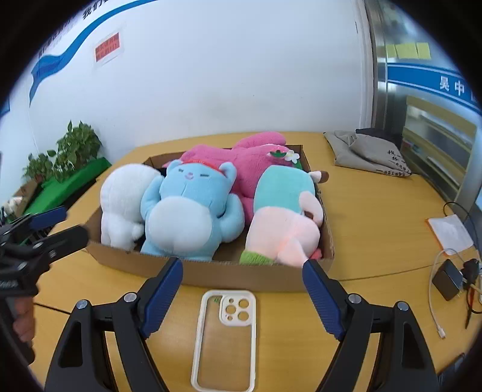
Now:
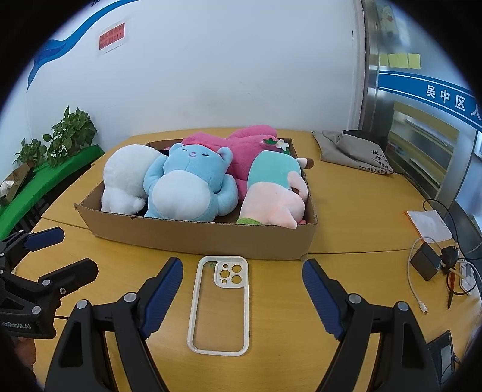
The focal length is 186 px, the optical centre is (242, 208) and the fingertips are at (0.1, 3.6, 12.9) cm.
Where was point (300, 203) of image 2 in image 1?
[313, 231]
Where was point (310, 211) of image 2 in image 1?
[325, 241]
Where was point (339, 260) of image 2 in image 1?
[358, 287]
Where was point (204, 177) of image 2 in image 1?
[203, 201]
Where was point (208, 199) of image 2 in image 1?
[209, 227]
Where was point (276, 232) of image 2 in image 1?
[286, 270]
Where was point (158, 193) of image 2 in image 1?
[154, 223]
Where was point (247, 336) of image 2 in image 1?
[254, 376]
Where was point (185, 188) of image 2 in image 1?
[182, 217]
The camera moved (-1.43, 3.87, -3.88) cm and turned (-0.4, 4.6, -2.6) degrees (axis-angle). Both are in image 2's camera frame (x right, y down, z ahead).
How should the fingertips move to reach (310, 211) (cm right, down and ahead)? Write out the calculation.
In image 1: (325, 241)
Lens distortion: small
Without the rotation = (325, 241) rotated by (0.4, -4.6, 2.6) degrees = (306, 242)
Shift in y = 242 - 211 = 31 px
Pixels from centre = 242 - 208 = 34 px
Depth = (focal length × move down - pixels from centre × move ahead) / shift = (186 × 3.87 - 34 × (-3.88)) / 31 = (719.82 - (-131.92)) / 31 = 851.74 / 31 = 27.5 cm
Right of the camera ≈ 10.5 cm
Down from the camera ≈ 0.4 cm
From the fingertips = (right, down, depth) - fingertips = (10.5, 0.4, 27.5) - (0.1, 3.6, 12.9) = (10.4, -3.2, 14.6) cm
Between the fingers? no
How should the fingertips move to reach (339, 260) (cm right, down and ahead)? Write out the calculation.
In image 1: (358, 287)
Lens distortion: too large to triangulate
Estimated depth ≈ 27.9 cm
Right of the camera ≈ 16.8 cm
Down from the camera ≈ 8.9 cm
From the fingertips = (right, down, depth) - fingertips = (16.8, 8.9, 27.9) - (0.1, 3.6, 12.9) = (16.7, 5.3, 15.0) cm
Between the fingers? no
